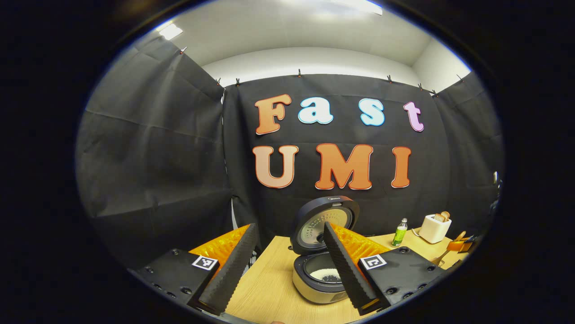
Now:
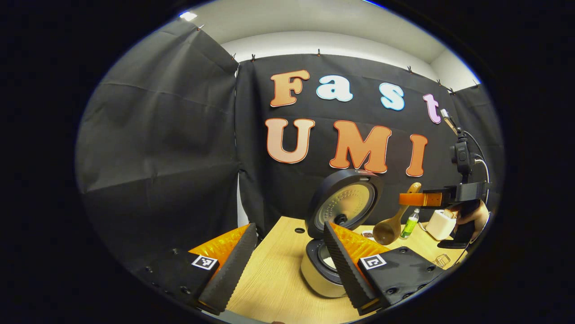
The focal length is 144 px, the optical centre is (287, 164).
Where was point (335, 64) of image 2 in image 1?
[315, 84]
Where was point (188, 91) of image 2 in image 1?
[178, 123]
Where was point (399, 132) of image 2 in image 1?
[380, 147]
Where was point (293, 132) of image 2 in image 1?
[279, 158]
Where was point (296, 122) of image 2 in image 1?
[281, 149]
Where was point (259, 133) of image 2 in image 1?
[248, 161]
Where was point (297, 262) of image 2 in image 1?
[290, 275]
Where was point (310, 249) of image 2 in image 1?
[297, 264]
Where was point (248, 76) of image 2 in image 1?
[233, 102]
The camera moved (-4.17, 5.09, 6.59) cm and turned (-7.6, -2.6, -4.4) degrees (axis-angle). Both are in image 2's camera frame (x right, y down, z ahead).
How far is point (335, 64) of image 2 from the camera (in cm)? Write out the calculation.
Match in image 1: (315, 84)
Lens distortion: too large to triangulate
Estimated depth ≈ 76.6 cm
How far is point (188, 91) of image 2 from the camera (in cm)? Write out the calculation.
Match in image 1: (178, 123)
Lens distortion: too large to triangulate
Estimated depth ≈ 51.9 cm
